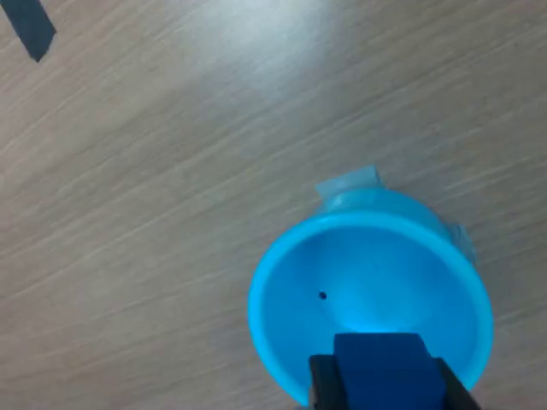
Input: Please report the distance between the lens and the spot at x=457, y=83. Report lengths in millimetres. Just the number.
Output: 251
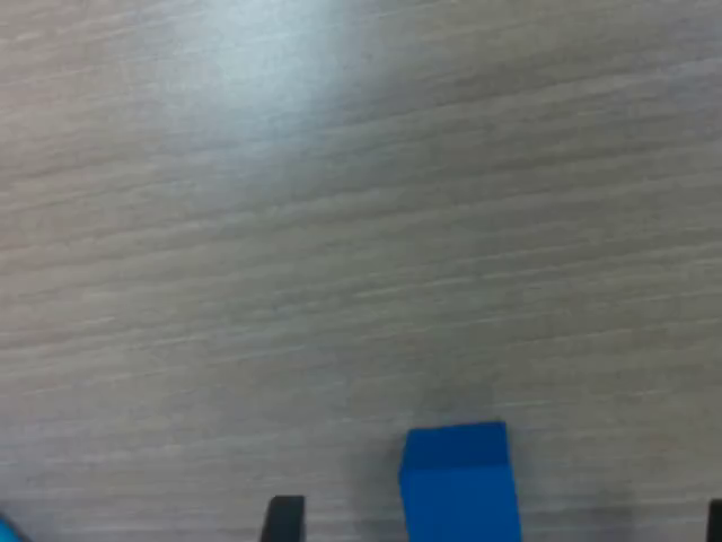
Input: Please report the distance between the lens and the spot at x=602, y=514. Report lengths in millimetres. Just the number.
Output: 177
